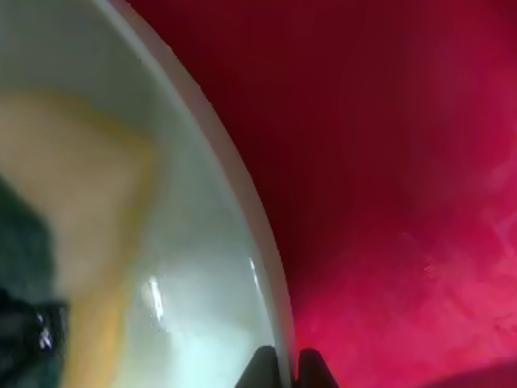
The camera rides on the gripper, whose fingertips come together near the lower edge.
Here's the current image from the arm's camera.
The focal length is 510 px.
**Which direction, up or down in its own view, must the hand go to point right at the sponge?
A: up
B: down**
A

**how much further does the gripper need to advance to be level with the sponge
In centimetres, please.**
0.8cm

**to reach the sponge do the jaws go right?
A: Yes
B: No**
B

